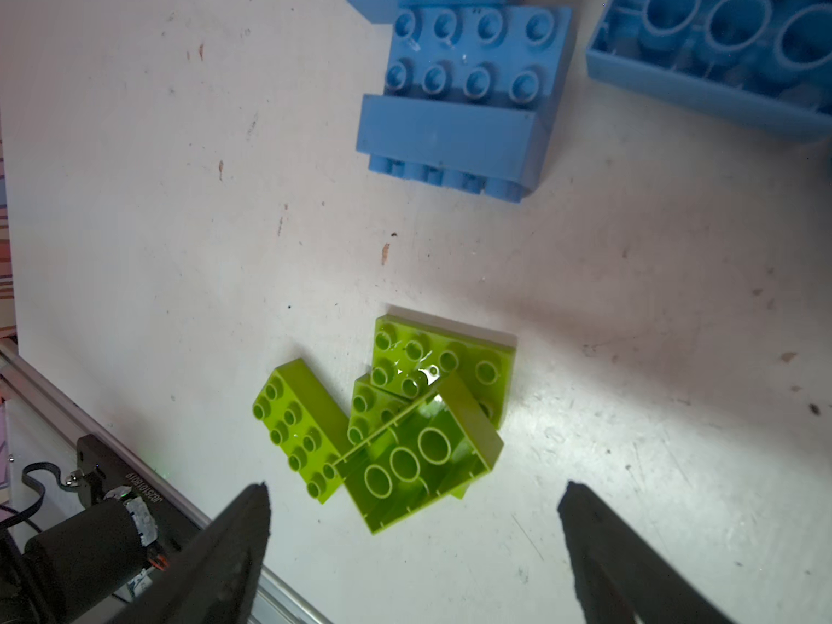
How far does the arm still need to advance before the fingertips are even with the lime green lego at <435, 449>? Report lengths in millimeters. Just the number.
35
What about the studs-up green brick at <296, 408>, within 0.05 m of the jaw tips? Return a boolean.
False
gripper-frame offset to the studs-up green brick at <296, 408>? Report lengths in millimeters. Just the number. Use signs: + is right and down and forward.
(-57, 45, 81)
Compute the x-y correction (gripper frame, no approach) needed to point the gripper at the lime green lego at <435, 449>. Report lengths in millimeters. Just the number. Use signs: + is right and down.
(10, 21)
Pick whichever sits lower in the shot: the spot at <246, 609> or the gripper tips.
The spot at <246, 609>
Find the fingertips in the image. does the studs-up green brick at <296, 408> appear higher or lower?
Higher
